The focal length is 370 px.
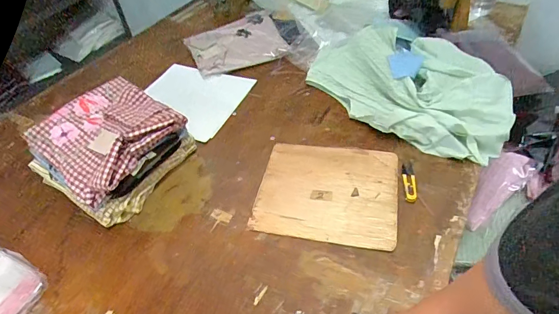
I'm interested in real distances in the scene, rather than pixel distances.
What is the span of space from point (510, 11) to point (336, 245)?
1.087 m

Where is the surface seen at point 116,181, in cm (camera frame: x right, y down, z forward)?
(-30.8, 4.7, 69.2)

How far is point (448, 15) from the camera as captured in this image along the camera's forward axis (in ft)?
3.593

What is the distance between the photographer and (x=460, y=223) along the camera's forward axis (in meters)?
0.696

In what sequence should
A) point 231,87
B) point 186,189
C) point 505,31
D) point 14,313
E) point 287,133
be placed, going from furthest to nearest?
point 505,31
point 231,87
point 287,133
point 186,189
point 14,313

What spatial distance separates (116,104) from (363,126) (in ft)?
1.901

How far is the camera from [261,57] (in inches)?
43.84

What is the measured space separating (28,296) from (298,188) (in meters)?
0.535

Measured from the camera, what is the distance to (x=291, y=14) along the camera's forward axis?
1197 millimetres

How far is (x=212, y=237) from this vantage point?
72.0cm

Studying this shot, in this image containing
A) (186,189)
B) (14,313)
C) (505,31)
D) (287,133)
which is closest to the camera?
(14,313)

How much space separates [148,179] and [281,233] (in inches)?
12.58

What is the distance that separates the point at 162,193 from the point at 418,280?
0.543m

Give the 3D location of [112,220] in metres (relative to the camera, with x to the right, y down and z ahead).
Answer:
(-0.340, 0.129, 0.745)

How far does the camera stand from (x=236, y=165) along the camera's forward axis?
842 millimetres

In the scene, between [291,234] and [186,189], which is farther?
[186,189]

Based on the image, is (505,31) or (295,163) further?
(505,31)

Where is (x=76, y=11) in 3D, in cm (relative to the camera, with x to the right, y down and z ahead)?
(-111.5, -79.6, 200.8)

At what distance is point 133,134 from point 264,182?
0.940 feet

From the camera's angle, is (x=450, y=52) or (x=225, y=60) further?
(x=225, y=60)

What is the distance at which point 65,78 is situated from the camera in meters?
2.244

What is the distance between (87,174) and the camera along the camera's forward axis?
709 millimetres

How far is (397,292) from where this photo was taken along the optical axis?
2.029 ft
